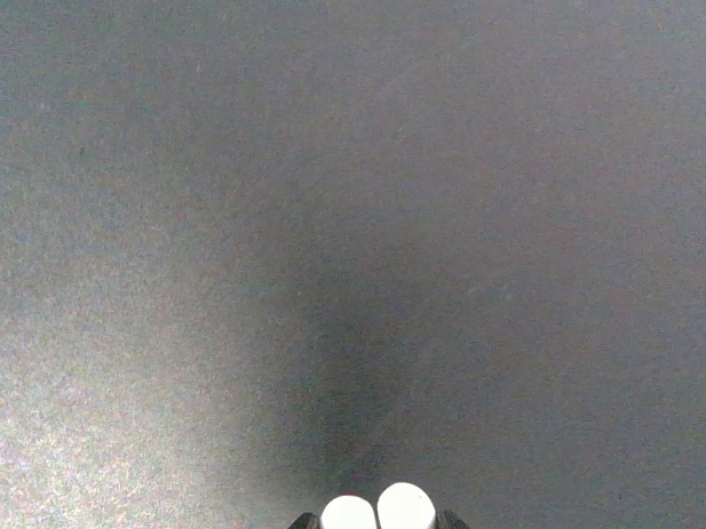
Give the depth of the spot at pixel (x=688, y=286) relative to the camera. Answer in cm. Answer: 14.0 centimetres
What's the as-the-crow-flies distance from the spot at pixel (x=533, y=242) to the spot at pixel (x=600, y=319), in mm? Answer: 29 millimetres
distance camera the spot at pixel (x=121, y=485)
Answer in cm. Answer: 11.7 centimetres
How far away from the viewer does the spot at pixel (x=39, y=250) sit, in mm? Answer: 118 millimetres
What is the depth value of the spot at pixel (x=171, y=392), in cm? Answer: 12.0 centimetres
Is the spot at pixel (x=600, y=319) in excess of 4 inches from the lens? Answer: yes
